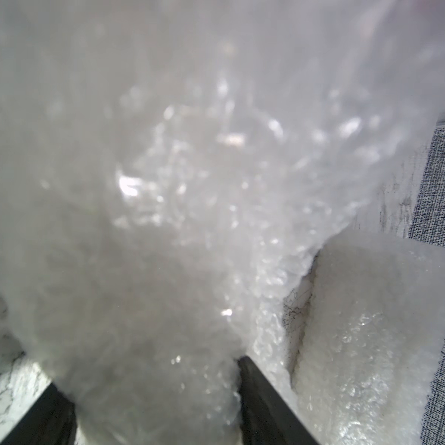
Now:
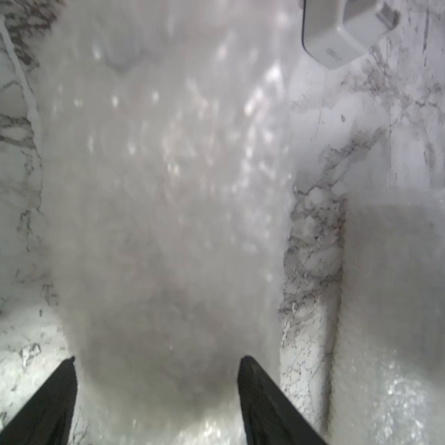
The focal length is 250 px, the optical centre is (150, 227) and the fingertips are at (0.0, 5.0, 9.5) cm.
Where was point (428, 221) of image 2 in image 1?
[396, 269]
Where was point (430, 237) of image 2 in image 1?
[396, 284]
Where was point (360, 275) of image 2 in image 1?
[328, 308]
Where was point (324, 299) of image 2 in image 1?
[291, 330]
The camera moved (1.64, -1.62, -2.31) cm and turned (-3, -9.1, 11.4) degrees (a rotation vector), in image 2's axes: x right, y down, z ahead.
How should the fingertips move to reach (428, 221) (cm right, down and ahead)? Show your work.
Match in image 1: (396, 269)
Lens distortion: small
With the camera's turn undone = (396, 269) rotated by (3, 9.1, -11.4) degrees = (492, 199)
Disparity in x = 492 − 428 = 64 px
Pixels from centre = 492 − 150 = 342 px
Depth = (focal length × move right − pixels from centre × move ahead) ÷ disparity = (250 × 1.64 − 342 × (-2.31)) ÷ 64 = (410 − (-790.02)) ÷ 64 = 1200.02 ÷ 64 = 18.8 cm
Right of the camera = (x − centre x) × depth ÷ focal length = (428 − 150) × 18.8 ÷ 250 = 20.9 cm
Down from the camera = (y − centre y) × depth ÷ focal length = (221 − 227) × 18.8 ÷ 250 = -0.5 cm
From the fingertips = (right, down, depth) − fingertips = (20.9, -0.5, 18.8) − (0.0, 5.0, 9.5) = (20.9, -5.5, 9.3) cm
Would the fingertips close on that exact spot? no
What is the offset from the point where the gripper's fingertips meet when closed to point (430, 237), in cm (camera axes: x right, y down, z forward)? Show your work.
Match in image 1: (396, 284)
Lens distortion: small
With the camera's turn undone = (396, 284) rotated by (3, 9.1, -11.4) degrees = (494, 217)
Disparity in x = 494 − 430 = 64 px
Pixels from centre = 494 − 150 = 344 px
Depth = (focal length × move right − pixels from centre × move ahead) ÷ disparity = (250 × 1.64 − 344 × (-2.31)) ÷ 64 = (410 − (-794.64)) ÷ 64 = 1204.64 ÷ 64 = 18.8 cm
Right of the camera = (x − centre x) × depth ÷ focal length = (430 − 150) × 18.8 ÷ 250 = 21.1 cm
Down from the camera = (y − centre y) × depth ÷ focal length = (237 − 227) × 18.8 ÷ 250 = 0.8 cm
From the fingertips = (right, down, depth) − fingertips = (21.1, 0.8, 18.8) − (0.0, 5.0, 9.5) = (21.1, -4.2, 9.3) cm
Would the fingertips close on that exact spot? no
